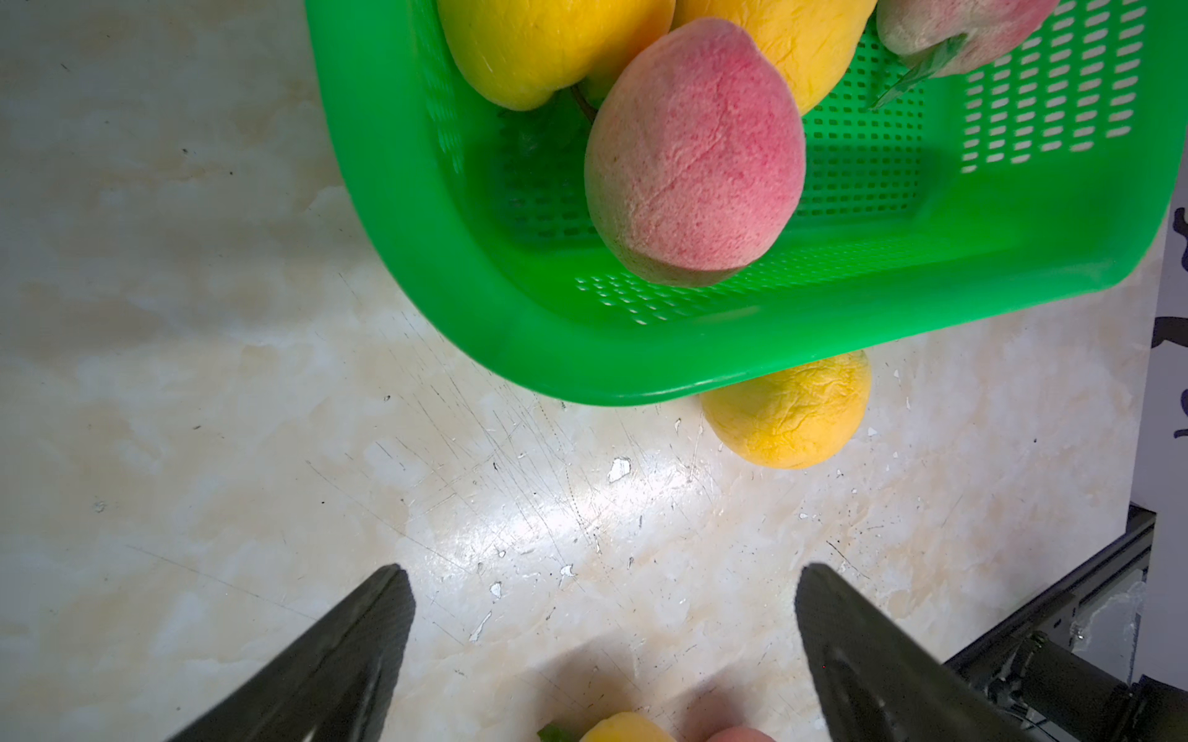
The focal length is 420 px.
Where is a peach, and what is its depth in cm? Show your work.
Location: (695, 150)
Edge pixels: (627, 66), (762, 254)
Size in the image = √((762 − 627)² + (254 − 66)²) = 231 px
True size ≈ 6.6 cm
Distance = focal length × true size / size in the image = 420 × 6.6 / 231 = 12.0 cm
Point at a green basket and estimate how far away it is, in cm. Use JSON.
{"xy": [984, 202], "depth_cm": 26.1}
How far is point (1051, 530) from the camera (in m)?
0.419
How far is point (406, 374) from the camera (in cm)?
17.1
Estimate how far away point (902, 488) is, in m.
0.315
